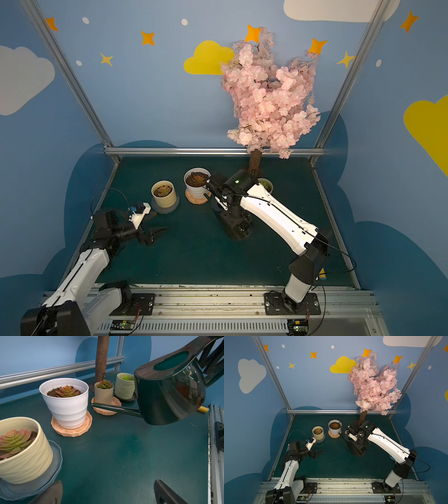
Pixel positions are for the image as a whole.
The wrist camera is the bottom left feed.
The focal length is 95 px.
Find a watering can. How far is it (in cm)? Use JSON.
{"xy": [169, 394], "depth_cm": 19.3}
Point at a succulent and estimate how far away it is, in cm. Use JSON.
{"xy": [67, 392], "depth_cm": 27.7}
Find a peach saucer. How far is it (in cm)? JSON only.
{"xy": [71, 430], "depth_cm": 31.2}
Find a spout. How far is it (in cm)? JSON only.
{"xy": [115, 408], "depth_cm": 29.4}
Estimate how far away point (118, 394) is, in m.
0.490
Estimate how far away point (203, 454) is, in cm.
32.6
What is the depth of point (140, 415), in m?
0.286
